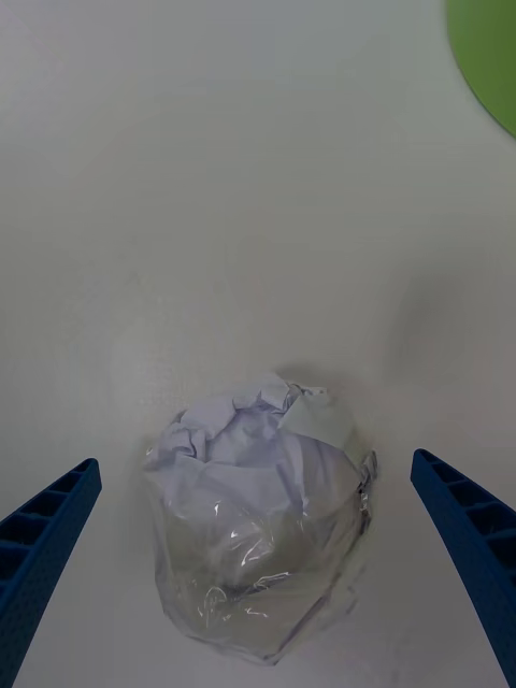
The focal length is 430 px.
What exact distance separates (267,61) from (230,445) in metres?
0.16

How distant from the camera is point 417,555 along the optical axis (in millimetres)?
165

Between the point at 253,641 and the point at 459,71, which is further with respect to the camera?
the point at 459,71

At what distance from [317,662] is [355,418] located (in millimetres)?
96

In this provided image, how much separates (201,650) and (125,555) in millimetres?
48

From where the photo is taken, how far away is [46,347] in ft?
0.57

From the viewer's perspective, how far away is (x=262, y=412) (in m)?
0.11

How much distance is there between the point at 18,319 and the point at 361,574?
172mm

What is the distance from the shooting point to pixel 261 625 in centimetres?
10.2

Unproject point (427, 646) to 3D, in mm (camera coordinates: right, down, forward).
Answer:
(68, 117, 163)

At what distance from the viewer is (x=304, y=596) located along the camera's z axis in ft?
0.34

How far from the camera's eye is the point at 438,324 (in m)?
0.17

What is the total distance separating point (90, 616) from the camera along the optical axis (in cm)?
16.6

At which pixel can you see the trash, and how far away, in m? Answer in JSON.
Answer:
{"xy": [258, 516], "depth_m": 0.099}

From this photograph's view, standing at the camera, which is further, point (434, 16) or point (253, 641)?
point (434, 16)

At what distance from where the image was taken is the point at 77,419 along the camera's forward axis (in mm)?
171

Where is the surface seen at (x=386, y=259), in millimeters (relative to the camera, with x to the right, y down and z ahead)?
(54, -36, 172)

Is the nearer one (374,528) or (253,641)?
(253,641)
